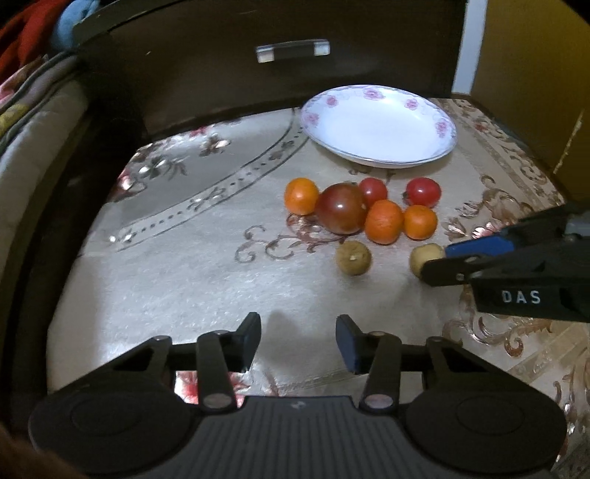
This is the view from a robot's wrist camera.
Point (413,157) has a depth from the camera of 27.0 cm.
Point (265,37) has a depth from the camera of 25.9 cm.
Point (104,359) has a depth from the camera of 16.6 cm.
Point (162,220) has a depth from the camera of 25.1 cm.
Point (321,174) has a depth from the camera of 27.4 cm.
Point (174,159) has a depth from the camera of 30.9 cm.
